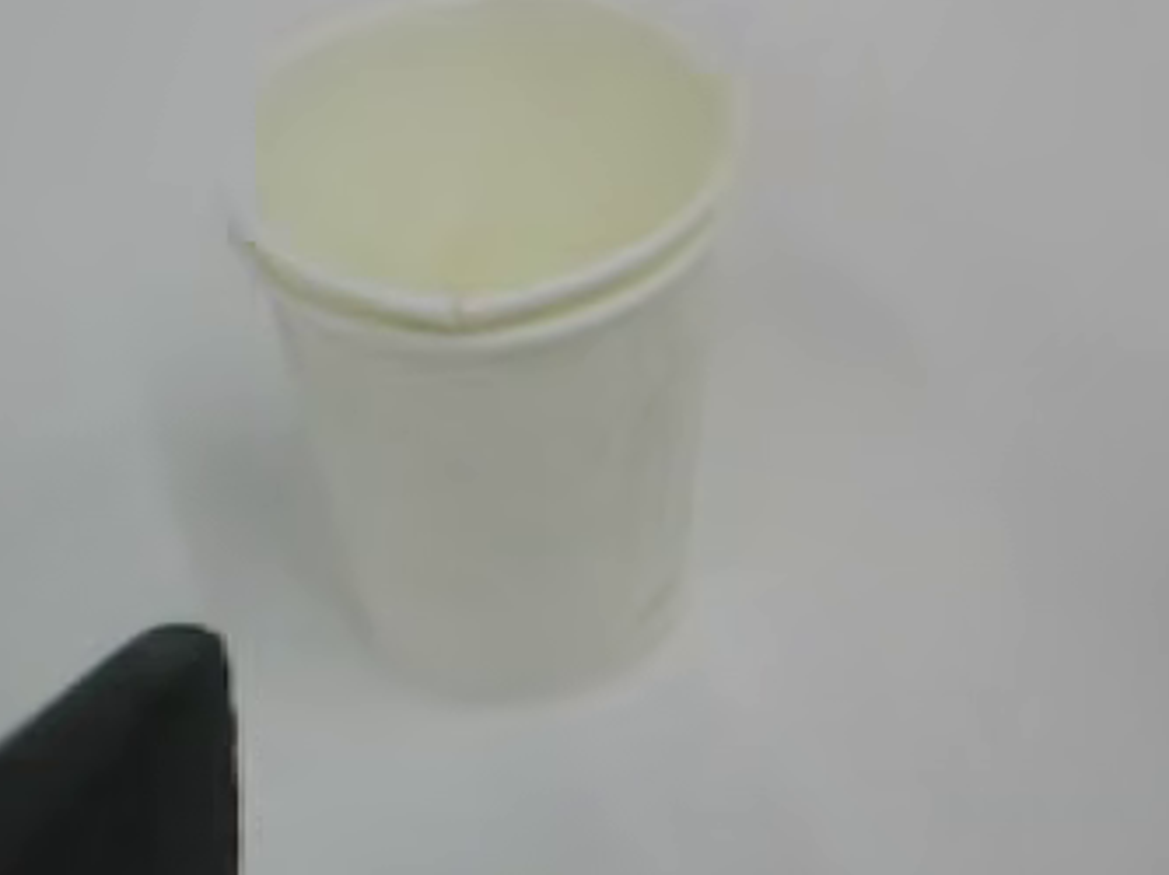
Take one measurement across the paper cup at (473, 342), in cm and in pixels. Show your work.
Real size: about 6.0 cm
Edge pixels: (278, 320), (702, 368)
Size in the image = sqrt((702 - 278)^2 + (368 - 320)^2) = 427 px
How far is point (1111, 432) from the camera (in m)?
0.305
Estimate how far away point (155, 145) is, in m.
0.375
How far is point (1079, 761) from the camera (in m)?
0.251
